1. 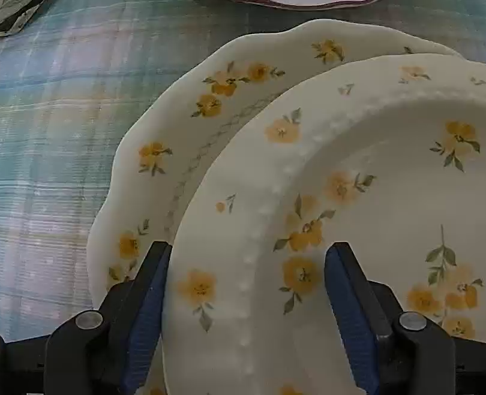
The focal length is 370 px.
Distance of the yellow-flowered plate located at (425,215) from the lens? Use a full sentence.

Measured from the camera, the yellow-flowered plate located at (425,215) is 13.3 centimetres away.

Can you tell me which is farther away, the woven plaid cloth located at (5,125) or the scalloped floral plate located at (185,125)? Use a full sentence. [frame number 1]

Comparing how far the woven plaid cloth located at (5,125) and the scalloped floral plate located at (185,125) are from the camera, the farther is the woven plaid cloth.

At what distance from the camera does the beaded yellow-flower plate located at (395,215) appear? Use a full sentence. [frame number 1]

The camera sees the beaded yellow-flower plate located at (395,215) at a depth of 13.3 centimetres.

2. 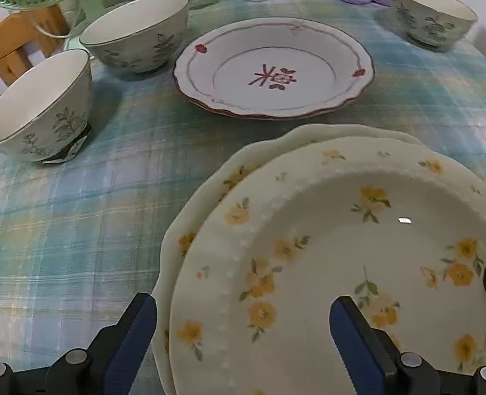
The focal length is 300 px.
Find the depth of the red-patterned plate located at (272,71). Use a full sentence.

The red-patterned plate located at (272,71) is at a depth of 26.7 centimetres.

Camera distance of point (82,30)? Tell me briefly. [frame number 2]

Looking through the camera, point (82,30) is about 38.6 centimetres away.

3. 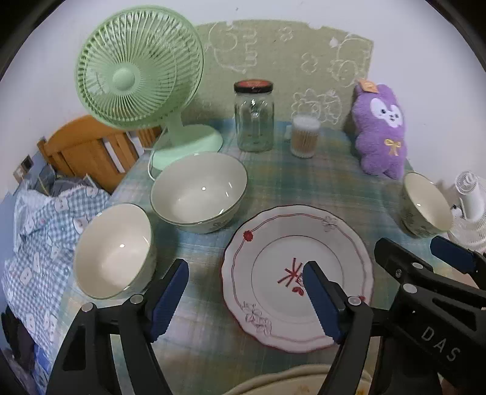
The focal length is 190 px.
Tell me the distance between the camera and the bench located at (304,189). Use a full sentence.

Along the camera's viewing axis, the bench located at (304,189) is 30.2 centimetres out.

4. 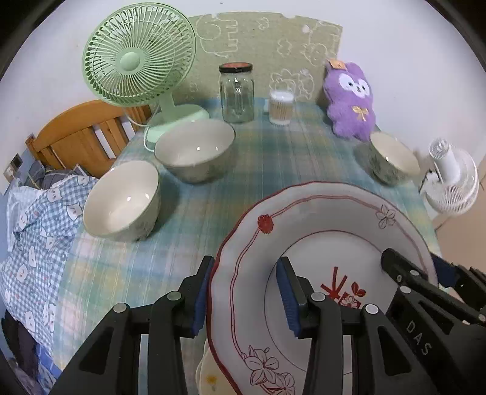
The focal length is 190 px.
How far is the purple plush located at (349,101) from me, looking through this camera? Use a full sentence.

The purple plush located at (349,101) sits 32.3 centimetres from the camera.

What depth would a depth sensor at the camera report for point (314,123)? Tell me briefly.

The distance between the lens and point (314,123) is 40.7 centimetres.

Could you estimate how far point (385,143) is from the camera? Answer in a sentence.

The distance between the camera and point (385,143) comes out to 28.7 centimetres.

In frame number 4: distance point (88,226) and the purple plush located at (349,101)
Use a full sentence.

Point (88,226) and the purple plush located at (349,101) are 53.8 centimetres apart.

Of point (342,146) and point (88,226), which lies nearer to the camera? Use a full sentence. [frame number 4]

Of point (88,226) and point (342,146), the one nearer the lens is point (88,226).

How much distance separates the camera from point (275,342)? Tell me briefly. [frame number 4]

Point (275,342) lies at roughly 9.4 centimetres from the camera.

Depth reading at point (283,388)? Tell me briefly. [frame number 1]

From the lens, point (283,388) is about 10.0 centimetres away.

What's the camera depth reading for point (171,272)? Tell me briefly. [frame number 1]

Along the camera's viewing axis, point (171,272) is 10.5 centimetres out.

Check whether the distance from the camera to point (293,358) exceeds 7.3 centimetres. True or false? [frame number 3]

true

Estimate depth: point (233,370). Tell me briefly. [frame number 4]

Point (233,370) has a depth from the camera of 6.6 centimetres.

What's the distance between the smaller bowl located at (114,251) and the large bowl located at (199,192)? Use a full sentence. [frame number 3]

A string stretched from the smaller bowl located at (114,251) to the large bowl located at (199,192) would measure 15.2 centimetres.

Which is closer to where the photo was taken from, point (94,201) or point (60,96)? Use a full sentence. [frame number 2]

Of point (94,201) and point (60,96), nearest the camera position is point (60,96).

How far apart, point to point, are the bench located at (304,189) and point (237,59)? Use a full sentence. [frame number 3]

Between the bench located at (304,189) and point (237,59), the distance is 32.7 centimetres.

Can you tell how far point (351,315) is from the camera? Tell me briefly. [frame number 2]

The picture puts point (351,315) at a depth of 8.8 centimetres.

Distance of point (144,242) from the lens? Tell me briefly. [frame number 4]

The depth of point (144,242) is 24.0 centimetres.

